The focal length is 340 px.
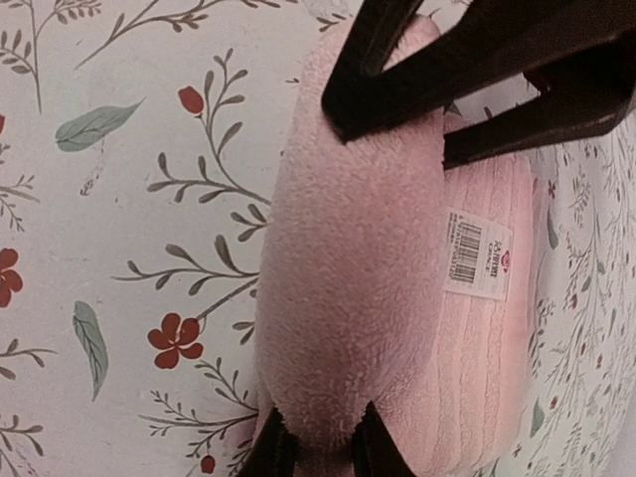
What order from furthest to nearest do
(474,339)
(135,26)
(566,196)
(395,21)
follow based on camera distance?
(566,196) → (474,339) → (135,26) → (395,21)

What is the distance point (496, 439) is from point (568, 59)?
0.18 m

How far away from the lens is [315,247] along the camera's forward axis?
2.84 inches

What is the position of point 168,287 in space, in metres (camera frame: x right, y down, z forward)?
(-0.046, 0.016, 0.096)

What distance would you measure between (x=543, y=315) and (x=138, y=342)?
215 millimetres

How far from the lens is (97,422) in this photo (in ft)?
0.27

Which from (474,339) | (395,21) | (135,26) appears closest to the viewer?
(395,21)

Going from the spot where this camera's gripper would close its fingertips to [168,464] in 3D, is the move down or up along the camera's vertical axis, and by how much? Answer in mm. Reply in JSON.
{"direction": "down", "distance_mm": 27}

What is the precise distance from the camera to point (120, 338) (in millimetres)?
89

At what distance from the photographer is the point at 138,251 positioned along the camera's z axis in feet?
0.30

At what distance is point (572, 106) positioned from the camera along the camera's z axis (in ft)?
0.25

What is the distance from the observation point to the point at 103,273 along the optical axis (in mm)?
88

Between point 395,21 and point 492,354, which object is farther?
point 492,354

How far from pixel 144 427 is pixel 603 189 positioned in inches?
14.52

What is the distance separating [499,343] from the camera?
0.14 metres

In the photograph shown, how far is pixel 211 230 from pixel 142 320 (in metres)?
0.04

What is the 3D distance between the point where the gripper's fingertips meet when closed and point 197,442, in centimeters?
4.7

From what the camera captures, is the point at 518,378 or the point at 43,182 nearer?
the point at 43,182

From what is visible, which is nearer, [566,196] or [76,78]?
[76,78]

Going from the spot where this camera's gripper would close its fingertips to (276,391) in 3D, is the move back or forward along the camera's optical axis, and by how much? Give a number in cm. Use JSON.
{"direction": "back", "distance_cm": 2.2}

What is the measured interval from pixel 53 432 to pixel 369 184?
126mm

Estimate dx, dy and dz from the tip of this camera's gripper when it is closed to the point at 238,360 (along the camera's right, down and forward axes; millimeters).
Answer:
(-28, -12, 11)

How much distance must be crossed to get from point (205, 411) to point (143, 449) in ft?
0.09

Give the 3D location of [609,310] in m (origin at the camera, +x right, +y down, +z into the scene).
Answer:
(0.280, 0.071, 0.238)

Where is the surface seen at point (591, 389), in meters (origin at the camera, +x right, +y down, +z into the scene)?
(0.257, 0.144, 0.225)

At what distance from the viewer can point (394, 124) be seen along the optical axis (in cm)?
7.5

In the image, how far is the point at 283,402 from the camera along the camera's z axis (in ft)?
0.23
